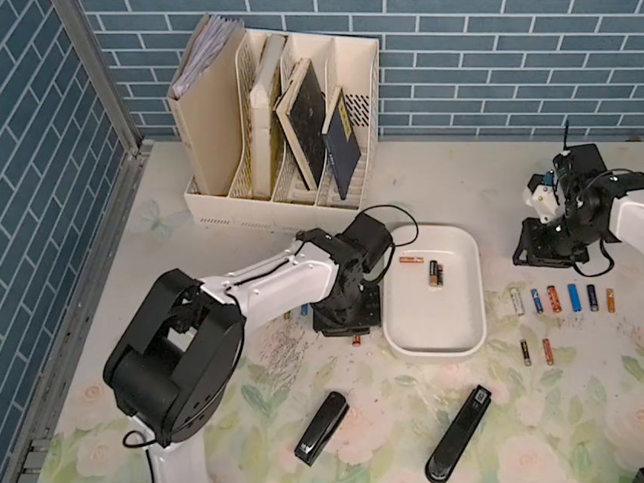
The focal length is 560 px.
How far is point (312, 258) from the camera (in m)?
0.647
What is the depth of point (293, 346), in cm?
93.3
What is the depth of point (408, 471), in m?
0.813
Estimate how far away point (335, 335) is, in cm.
83.6
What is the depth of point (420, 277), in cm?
101.6
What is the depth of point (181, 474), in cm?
58.0
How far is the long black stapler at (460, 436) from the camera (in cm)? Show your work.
Edge pixels: (430, 482), (489, 389)
True span ~ 15.5 cm
Apparent span = sqrt((489 - 430)**2 + (482 - 389)**2) = 110 px
Distance = focal length * true span / apparent span = 560 * 15.5 / 110 = 78.9 cm
